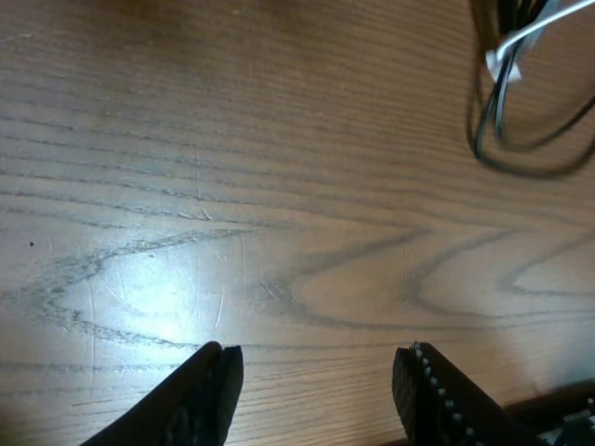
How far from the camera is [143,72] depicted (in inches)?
6.45

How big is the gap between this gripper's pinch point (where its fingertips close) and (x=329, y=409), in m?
0.219

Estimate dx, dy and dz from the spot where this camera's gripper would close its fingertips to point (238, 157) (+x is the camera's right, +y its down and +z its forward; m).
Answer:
(-0.032, -0.064, 0.096)

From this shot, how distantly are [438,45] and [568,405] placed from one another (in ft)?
1.402

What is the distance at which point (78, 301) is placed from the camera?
0.629ft

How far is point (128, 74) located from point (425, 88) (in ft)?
0.477

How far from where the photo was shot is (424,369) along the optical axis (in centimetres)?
8.2

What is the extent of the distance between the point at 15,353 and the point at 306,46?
194 mm

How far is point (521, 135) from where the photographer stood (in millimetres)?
252

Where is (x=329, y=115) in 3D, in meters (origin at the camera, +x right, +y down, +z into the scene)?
(0.016, -0.053, 0.199)

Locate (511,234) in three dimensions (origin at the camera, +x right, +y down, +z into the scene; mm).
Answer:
(157, 9, 286)

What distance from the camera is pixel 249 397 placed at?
255 millimetres

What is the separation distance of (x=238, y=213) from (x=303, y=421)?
169mm

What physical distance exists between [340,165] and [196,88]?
81mm

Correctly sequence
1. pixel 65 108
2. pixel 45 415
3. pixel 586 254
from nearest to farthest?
pixel 65 108, pixel 45 415, pixel 586 254

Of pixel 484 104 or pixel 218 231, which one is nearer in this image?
pixel 218 231

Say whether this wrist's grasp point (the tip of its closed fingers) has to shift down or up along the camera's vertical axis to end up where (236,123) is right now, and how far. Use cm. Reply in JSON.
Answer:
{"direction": "up", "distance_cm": 7.9}

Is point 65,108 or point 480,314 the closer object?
point 65,108

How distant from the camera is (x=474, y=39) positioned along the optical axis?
0.693 ft

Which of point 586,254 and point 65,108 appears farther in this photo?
point 586,254

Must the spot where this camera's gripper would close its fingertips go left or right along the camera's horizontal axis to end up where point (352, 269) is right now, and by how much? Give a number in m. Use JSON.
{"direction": "right", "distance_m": 0.029}

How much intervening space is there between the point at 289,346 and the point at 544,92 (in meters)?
0.227

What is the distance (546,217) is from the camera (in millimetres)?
293

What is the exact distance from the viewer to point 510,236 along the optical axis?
0.287 m

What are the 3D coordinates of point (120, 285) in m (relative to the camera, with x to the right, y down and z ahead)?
(-0.084, 0.030, 0.196)

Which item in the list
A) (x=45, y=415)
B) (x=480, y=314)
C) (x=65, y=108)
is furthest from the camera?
(x=480, y=314)

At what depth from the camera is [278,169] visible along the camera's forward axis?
201mm
